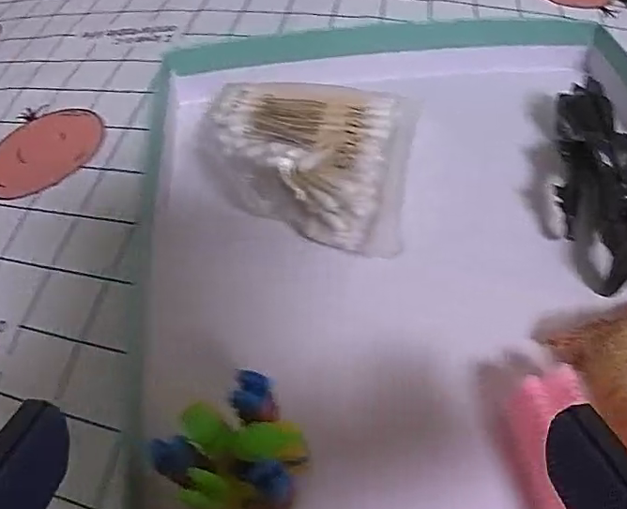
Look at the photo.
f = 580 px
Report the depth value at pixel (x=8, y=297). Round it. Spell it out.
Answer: Twenty-one centimetres
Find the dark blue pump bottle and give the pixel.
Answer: Not visible
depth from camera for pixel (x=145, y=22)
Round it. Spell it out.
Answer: Thirty-four centimetres
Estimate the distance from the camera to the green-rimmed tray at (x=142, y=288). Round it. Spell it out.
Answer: Twenty centimetres
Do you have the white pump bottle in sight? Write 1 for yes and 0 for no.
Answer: 0
